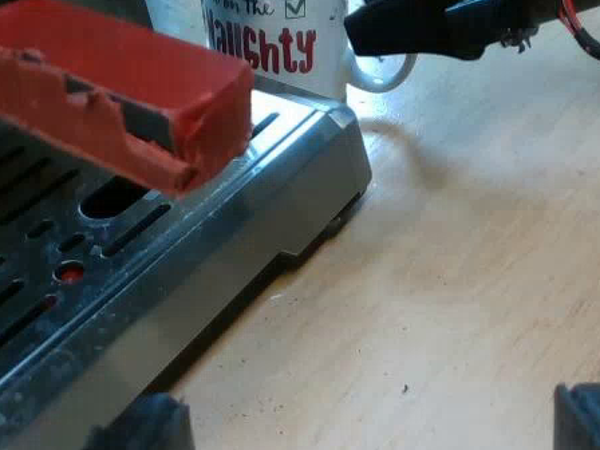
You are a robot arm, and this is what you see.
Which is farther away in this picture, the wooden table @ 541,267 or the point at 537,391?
the wooden table @ 541,267
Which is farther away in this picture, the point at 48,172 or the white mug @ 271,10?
the white mug @ 271,10
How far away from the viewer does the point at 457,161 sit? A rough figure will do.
45 cm
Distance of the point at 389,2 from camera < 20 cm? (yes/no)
no
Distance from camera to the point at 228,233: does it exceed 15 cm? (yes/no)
yes
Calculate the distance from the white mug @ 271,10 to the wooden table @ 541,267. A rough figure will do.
19 cm
